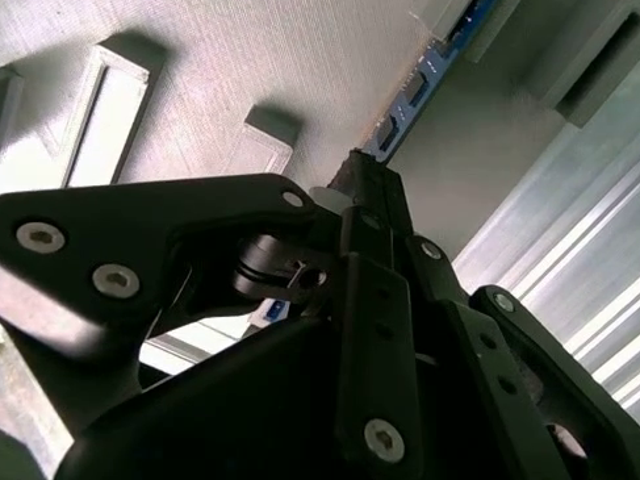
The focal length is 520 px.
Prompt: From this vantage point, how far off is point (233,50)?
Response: 6.1 in

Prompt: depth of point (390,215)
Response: 5.2 in

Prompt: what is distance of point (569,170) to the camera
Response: 7.0 in

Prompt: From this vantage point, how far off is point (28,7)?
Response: 6.0 in

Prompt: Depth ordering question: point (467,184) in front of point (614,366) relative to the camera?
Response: yes

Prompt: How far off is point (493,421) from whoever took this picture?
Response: 3.1 in

